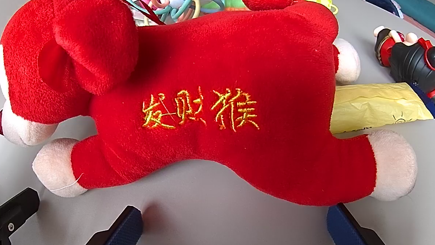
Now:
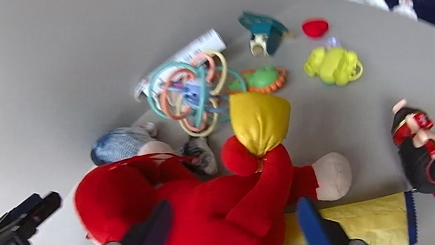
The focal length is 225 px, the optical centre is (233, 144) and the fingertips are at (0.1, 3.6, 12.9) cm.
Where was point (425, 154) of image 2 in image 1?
[418, 50]
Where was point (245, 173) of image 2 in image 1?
[276, 8]
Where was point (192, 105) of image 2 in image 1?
out of view
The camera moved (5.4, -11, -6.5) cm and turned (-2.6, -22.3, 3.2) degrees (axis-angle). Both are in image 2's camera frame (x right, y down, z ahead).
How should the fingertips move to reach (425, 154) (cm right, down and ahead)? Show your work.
Same point in image 1: (418, 50)
Lens distortion: too large to triangulate
Estimated depth: about 12.7 cm
Right of the camera: about 14.9 cm
Down from the camera: about 0.8 cm
Offset = (right, down, depth) - fingertips = (14.9, 0.8, 12.7) - (0.1, 3.6, 12.9) = (14.8, -2.8, -0.2) cm
Between the fingers? no
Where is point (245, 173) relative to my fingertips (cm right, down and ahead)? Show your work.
Same point in image 1: (276, 8)
Lens distortion: too large to triangulate
Estimated depth: about 15.8 cm
Right of the camera = (x - centre x) * depth / focal length = (245 - 233) * 15.8 / 225 = 0.8 cm
Down from the camera = (y - centre y) * depth / focal length = (173 - 144) * 15.8 / 225 = 2.0 cm
Offset = (right, down, depth) - fingertips = (0.8, 2.0, 15.8) - (0.1, 3.6, 12.9) = (0.7, -1.6, 2.9) cm
Between the fingers? no
